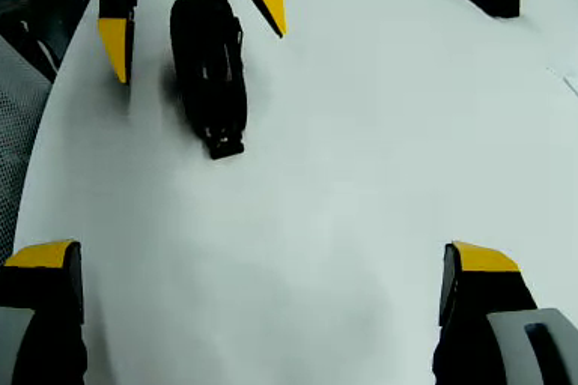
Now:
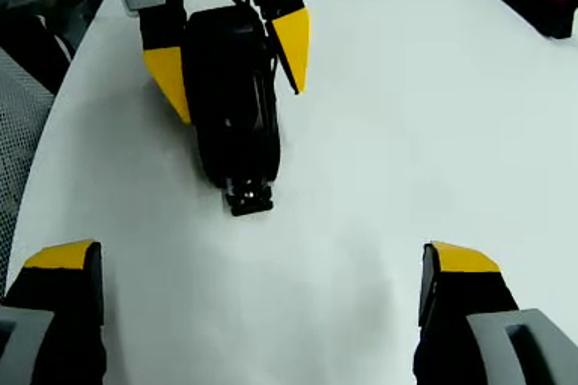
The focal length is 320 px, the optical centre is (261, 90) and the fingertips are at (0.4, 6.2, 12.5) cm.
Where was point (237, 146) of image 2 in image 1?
[212, 96]
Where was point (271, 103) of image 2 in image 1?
[238, 65]
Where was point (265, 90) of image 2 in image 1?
[233, 55]
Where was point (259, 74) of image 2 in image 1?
[228, 44]
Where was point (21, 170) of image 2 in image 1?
[21, 159]
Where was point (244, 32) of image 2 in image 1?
[217, 9]
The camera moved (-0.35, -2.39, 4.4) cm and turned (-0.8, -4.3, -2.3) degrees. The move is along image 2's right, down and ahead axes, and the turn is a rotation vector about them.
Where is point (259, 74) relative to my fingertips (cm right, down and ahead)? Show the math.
Same point in image 1: (228, 44)
Lens distortion: small
Without the rotation = (228, 44) rotated by (0.8, 4.3, 2.3) degrees = (254, 39)
Shift in y = 39 − 74 = -35 px
Pixels from centre = 39 − 90 = -51 px
Depth = (focal length × move down − pixels from centre × move ahead) / shift = (320 × (-2.39) − (-51) × 4.4) / (-35) = (-764.8 − (-224.4)) / (-35) = -540.4 / (-35) = 15.4 cm
Right of the camera = (x − centre x) × depth / focal length = (259 − 261) × 15.4 / 320 = -0.1 cm
Down from the camera = (y − centre y) × depth / focal length = (74 − 90) × 15.4 / 320 = -0.8 cm
From the fingertips = (right, down, depth) − fingertips = (-0.1, -0.8, 15.4) − (0.4, 6.2, 12.5) = (-0.5, -7.0, 2.9) cm
Is that point where the fingertips would close? no
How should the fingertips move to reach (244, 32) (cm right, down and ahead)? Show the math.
Same point in image 1: (217, 9)
Lens distortion: too large to triangulate
Depth by eye ≈ 15.5 cm
Right of the camera = (x − centre x) × depth / focal length = (244 − 261) × 15.5 / 320 = -0.8 cm
Down from the camera = (y − centre y) × depth / focal length = (32 − 90) × 15.5 / 320 = -2.8 cm
From the fingertips = (right, down, depth) − fingertips = (-0.8, -2.8, 15.5) − (0.4, 6.2, 12.5) = (-1.2, -9.0, 3.0) cm
Is that point where the fingertips would close? no
